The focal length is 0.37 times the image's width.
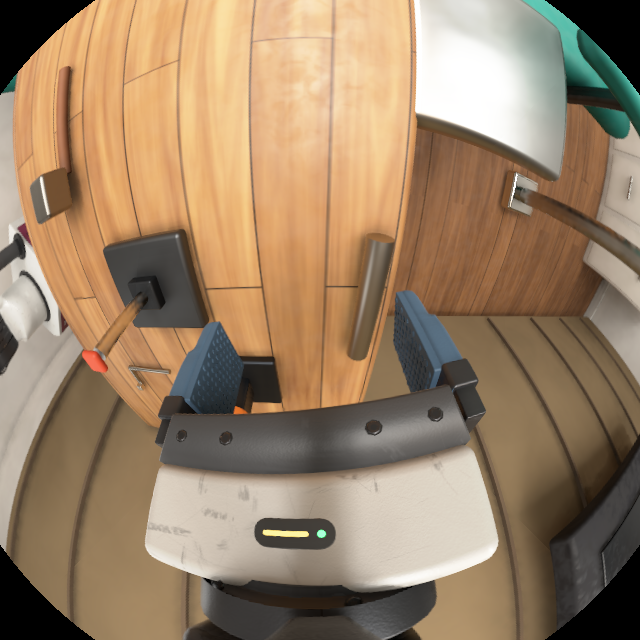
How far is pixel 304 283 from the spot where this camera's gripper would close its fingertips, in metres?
0.20

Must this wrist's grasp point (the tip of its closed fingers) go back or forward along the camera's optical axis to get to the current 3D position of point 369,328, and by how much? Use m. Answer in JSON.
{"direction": "forward", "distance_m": 0.204}

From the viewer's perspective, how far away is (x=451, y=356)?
0.08 meters

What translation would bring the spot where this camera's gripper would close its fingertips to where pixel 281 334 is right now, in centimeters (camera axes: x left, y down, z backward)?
(5.8, 1.7, -25.3)

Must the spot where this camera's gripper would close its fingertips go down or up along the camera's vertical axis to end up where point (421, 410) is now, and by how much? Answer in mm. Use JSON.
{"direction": "down", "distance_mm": 18}

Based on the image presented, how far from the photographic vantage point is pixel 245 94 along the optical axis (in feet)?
0.54

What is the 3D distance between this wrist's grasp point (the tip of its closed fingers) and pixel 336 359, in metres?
0.30

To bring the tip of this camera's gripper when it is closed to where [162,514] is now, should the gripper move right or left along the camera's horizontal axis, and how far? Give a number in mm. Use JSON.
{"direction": "left", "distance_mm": 39}

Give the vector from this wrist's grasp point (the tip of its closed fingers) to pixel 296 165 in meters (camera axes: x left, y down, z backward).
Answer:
(0.021, -0.181, -0.095)

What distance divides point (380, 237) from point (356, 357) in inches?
7.59

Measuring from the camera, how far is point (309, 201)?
0.834 feet

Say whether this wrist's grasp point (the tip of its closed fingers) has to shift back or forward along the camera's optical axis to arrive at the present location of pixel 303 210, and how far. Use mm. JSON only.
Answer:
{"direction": "forward", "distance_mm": 130}

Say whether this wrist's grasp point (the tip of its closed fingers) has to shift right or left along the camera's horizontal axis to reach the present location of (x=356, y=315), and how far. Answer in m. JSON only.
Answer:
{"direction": "right", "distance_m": 0.057}

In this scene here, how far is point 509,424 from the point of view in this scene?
67.5cm

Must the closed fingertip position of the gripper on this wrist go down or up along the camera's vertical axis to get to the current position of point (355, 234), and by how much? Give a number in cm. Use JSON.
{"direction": "up", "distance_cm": 11.5}

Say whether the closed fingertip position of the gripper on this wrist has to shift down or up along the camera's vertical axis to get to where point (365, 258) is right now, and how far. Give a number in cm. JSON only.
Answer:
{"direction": "up", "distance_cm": 8.2}

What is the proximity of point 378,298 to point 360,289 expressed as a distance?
0.03 meters

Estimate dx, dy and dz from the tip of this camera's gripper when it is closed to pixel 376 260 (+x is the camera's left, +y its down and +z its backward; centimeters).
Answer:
(-7.2, -7.8, -13.7)

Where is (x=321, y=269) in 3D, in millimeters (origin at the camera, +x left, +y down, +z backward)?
(-2, -68, -313)

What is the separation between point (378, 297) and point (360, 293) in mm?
24
